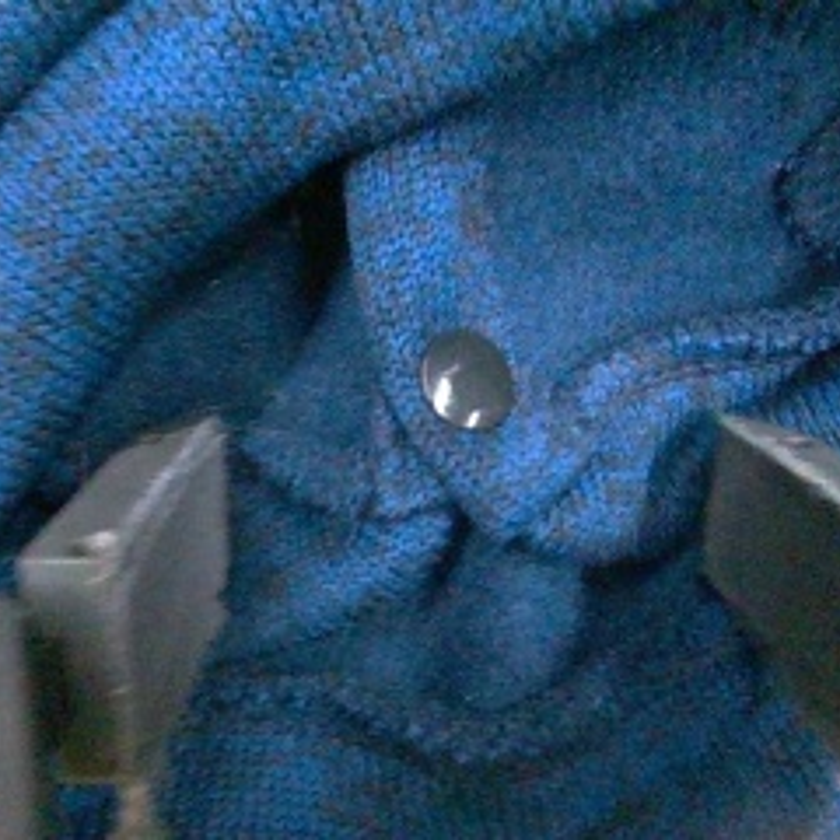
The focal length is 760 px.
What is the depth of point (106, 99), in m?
0.08
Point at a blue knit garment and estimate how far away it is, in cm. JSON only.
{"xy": [57, 225], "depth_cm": 7.9}
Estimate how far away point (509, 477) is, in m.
0.10
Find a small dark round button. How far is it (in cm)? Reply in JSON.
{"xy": [463, 372], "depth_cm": 9.6}
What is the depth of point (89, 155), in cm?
8.1
